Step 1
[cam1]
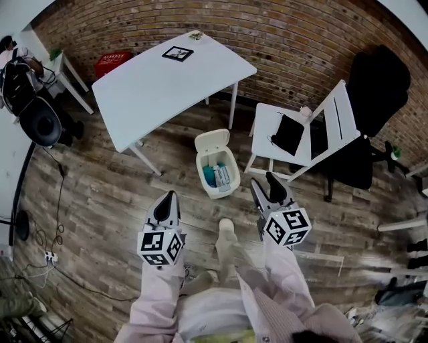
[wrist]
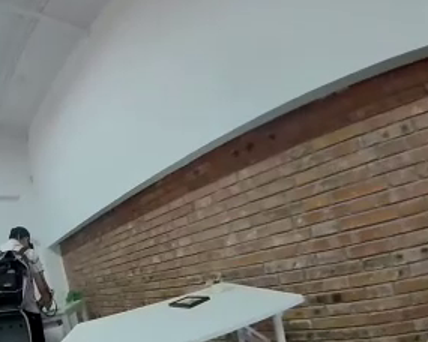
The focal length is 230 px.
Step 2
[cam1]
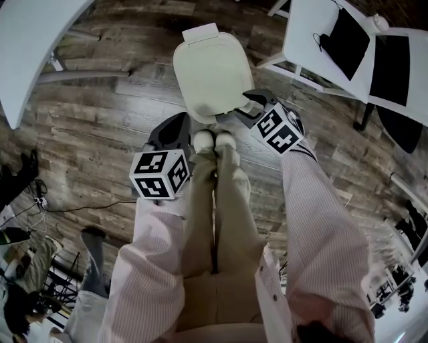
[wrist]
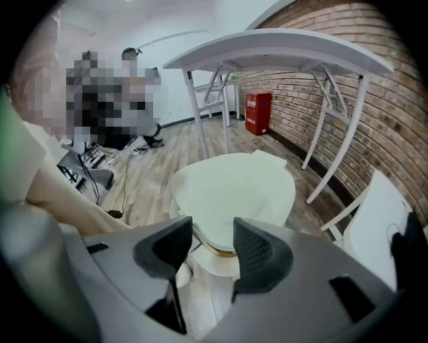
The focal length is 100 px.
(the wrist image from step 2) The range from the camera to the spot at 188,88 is 0.4 metres.
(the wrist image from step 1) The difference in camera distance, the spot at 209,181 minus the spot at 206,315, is 0.6 metres.
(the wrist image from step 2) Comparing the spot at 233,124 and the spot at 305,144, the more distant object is the spot at 233,124.
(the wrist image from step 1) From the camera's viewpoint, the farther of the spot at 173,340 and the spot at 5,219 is the spot at 5,219.
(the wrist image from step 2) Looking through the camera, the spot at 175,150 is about 1.3 metres away.
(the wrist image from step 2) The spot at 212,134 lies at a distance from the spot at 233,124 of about 0.5 metres.
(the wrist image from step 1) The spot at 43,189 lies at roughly 2.1 metres from the camera.
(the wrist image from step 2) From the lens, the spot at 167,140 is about 1.6 metres away.
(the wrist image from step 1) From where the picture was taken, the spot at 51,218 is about 1.9 metres away.
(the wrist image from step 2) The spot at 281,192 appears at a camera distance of 0.2 metres.
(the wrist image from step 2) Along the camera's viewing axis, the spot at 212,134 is 1.5 metres out.
